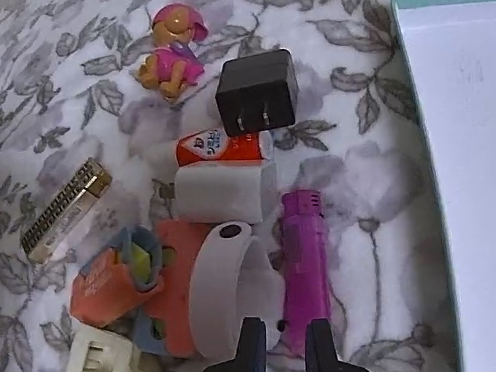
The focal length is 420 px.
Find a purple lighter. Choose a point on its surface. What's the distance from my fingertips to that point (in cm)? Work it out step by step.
Where the fingertips would meet: at (283, 335), depth ≈ 12.9 cm
Purple lighter: at (304, 227), depth ≈ 20.0 cm
Ahead = object depth - fingertip depth = 20.0 - 12.9 = 7.1 cm
Right of the fingertips ≈ 1.1 cm
Down from the fingertips ≈ -3.3 cm
Distance = √(ahead² + right² + down²) = √(7.1² + 1.1² + (-3.3)²) = 7.9 cm
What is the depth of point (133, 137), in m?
0.272
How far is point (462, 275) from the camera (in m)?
0.176
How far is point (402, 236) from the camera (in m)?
0.194
